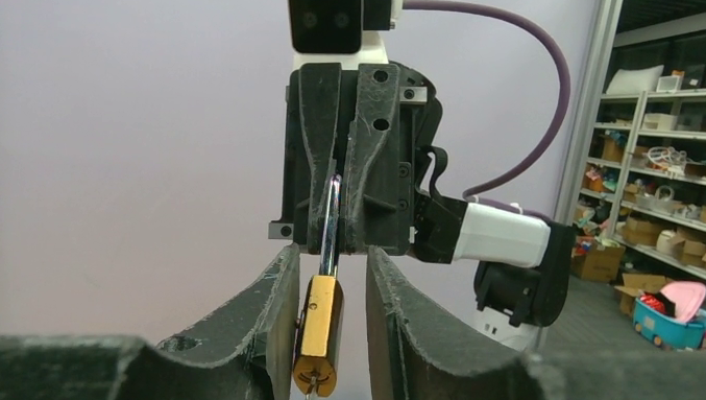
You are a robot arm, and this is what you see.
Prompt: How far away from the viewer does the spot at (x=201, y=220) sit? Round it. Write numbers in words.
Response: Seventy-eight centimetres

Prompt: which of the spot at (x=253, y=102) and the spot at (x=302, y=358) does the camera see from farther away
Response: The spot at (x=253, y=102)

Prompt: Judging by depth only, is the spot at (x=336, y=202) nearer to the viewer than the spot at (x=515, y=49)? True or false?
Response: True

